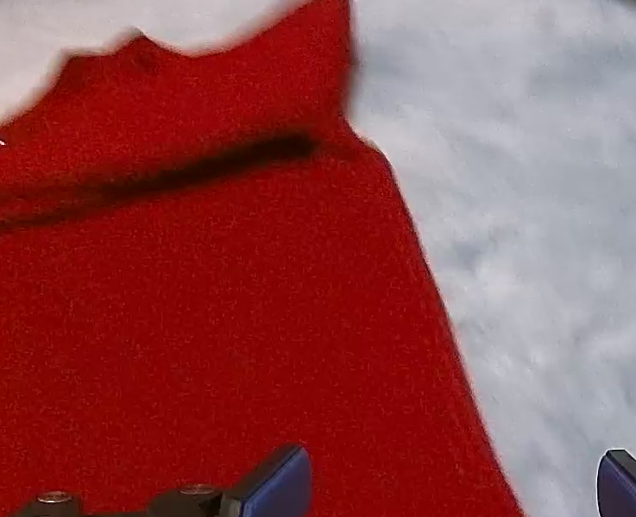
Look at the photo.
Q1. I need to know which of the point at [231, 129] and the point at [10, 420] is farther from the camera. Reply in plain English.
A1. For the point at [231, 129] versus the point at [10, 420], the deeper object is the point at [231, 129].

Q2. distance camera the point at [331, 281]
Reply in plain English.
A2. The point at [331, 281] sits 321 millimetres from the camera.

Q3. Tell me how far into the scene the point at [493, 255] sits, measured from the camera. Reply in plain English.
A3. Looking through the camera, the point at [493, 255] is about 324 millimetres away.

Q4. Under 280 millimetres from the camera, the point at [40, 305]? Reply YES or NO.
A4. NO

